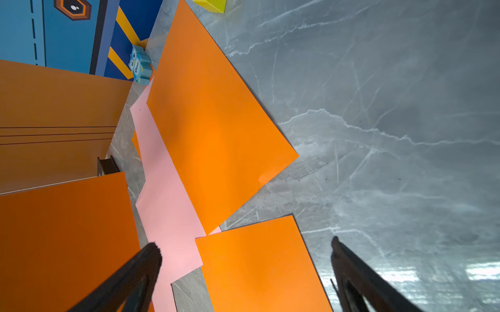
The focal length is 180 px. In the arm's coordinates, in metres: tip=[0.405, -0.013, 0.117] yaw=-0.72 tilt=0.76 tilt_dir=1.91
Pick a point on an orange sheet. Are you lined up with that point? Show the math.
Orange sheet: at (228, 147)
Where the gripper would land if lowered vertically: (312, 196)
Gap right in the picture ≈ -0.119 m
Gap up in the picture ≈ 0.038 m
Picture right, in the arm's axes = (cos(yaw), sin(yaw)) = (cos(-0.72), sin(-0.72)) = (0.752, -0.659)
Picture up, in the arm's axes = (-sin(yaw), cos(yaw)) = (0.659, 0.752)
Move = gap right · picture right + gap up · picture up = -0.119 · (0.752, -0.659) + 0.038 · (0.659, 0.752) = (-0.064, 0.107) m
New position = tip + move = (0.405, -0.013) + (-0.064, 0.107) = (0.341, 0.094) m
Distance to move = √((-0.064)² + 0.107²) = 0.125 m
Lined up (within 0.02 m)? 0.125 ≥ 0.02, so no
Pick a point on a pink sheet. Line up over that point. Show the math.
Pink sheet: at (169, 217)
Where the gripper would land if lowered vertically: (312, 196)
Gap right in the picture ≈ -0.301 m
Gap up in the picture ≈ -0.115 m
Picture right, in the arm's axes = (cos(yaw), sin(yaw)) = (cos(-0.72), sin(-0.72)) = (0.752, -0.659)
Picture up, in the arm's axes = (-sin(yaw), cos(yaw)) = (0.659, 0.752)
Move = gap right · picture right + gap up · picture up = -0.301 · (0.752, -0.659) + (-0.115) · (0.659, 0.752) = (-0.302, 0.112) m
New position = tip + move = (0.405, -0.013) + (-0.302, 0.112) = (0.103, 0.099) m
Distance to move = √((-0.302)² + 0.112²) = 0.322 m
Lined up to begin with (within 0.02 m)? 0.322 ≥ 0.02, so no
